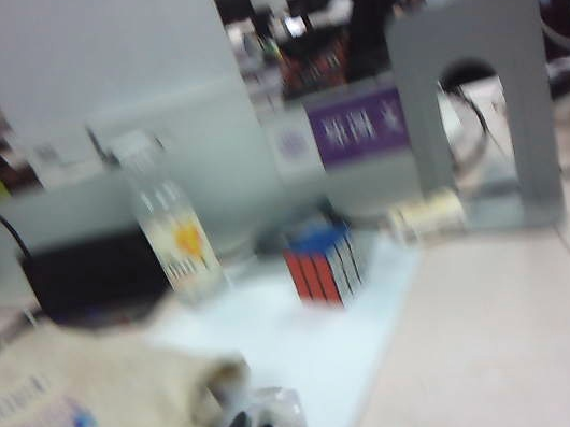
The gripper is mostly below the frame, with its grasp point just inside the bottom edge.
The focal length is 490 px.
Q1. What's the horizontal offset of the canvas bag at pixel (45,426) from the tool tip in this view?
(A) right: 22.8 cm
(B) left: 22.8 cm
A1. B

Q2. How much more must the gripper move forward for its fingers to be level with the canvas bag at pixel (45,426)?
(A) 40.5 cm
(B) 22.4 cm
A2. B

Q3. How far is the canvas bag at pixel (45,426) displaced vertically from the end effector's aim, in the end effector frame?
(A) up: 30.9 cm
(B) down: 30.9 cm
A3. B

